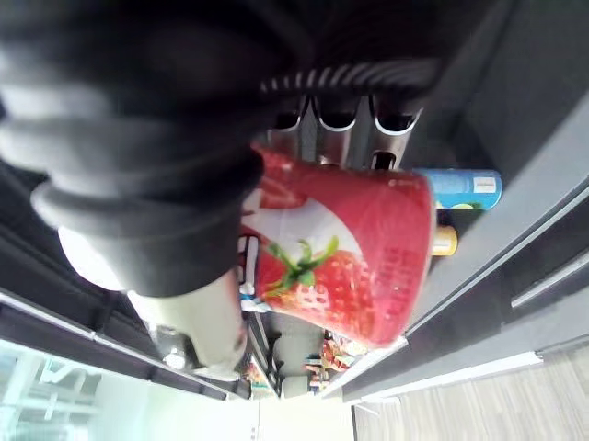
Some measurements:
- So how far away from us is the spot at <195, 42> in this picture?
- 42 mm
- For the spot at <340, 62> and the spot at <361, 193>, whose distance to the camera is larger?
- the spot at <361, 193>
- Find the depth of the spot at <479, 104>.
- 457 mm
